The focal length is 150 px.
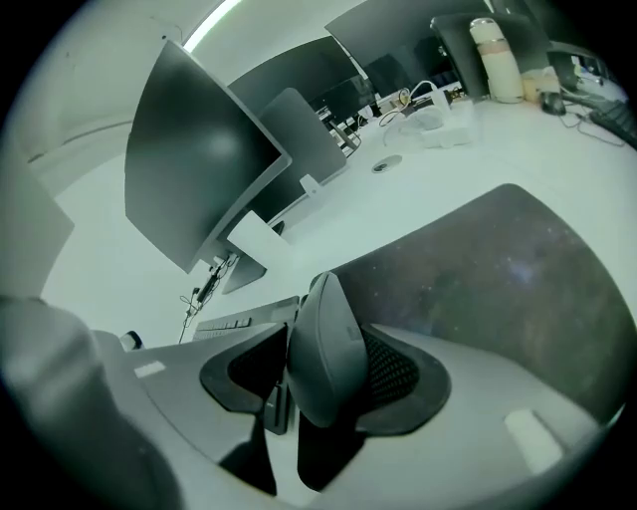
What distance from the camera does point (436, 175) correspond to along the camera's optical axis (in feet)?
0.520

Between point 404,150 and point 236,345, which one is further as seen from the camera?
point 404,150

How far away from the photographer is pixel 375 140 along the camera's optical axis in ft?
1.318

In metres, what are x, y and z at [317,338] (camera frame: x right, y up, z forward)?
(-0.002, -0.049, 0.079)

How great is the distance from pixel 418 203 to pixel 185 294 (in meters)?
1.898

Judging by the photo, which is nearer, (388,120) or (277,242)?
(277,242)

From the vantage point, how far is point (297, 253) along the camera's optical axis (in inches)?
10.06

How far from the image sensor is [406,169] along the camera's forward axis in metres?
0.208

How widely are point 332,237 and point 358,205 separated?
0.069 meters

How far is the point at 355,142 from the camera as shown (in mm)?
512

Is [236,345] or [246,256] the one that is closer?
[236,345]

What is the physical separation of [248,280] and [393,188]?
1.074ft

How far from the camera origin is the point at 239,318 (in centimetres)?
20.9

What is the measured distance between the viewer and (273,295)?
0.726 feet

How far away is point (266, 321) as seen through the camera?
16.6 cm

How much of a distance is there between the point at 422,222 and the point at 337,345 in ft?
0.447

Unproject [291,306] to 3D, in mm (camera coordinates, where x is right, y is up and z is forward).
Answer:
(-32, -60, 158)

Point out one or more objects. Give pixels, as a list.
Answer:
- grey mouse (323,330)
